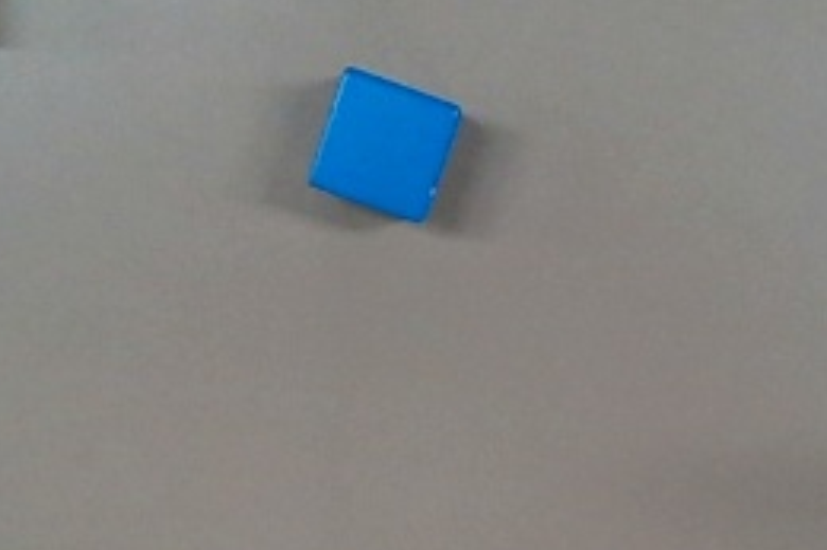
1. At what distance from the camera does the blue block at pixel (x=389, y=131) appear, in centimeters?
49.3 cm.
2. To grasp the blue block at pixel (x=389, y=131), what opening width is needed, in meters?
0.050 m.
